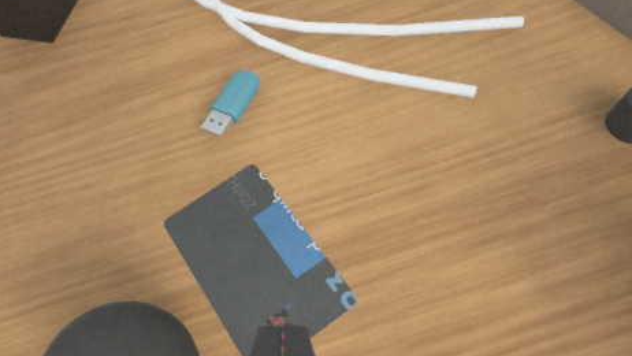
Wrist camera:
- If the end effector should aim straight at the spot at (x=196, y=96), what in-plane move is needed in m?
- left 0.048 meters, up 0.072 meters
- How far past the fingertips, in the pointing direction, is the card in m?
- 0.093 meters
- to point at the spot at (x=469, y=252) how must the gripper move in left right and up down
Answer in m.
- right 0.081 meters, up 0.001 meters
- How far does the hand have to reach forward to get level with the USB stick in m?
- 0.132 meters
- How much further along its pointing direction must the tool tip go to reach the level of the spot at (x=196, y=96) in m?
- 0.151 meters
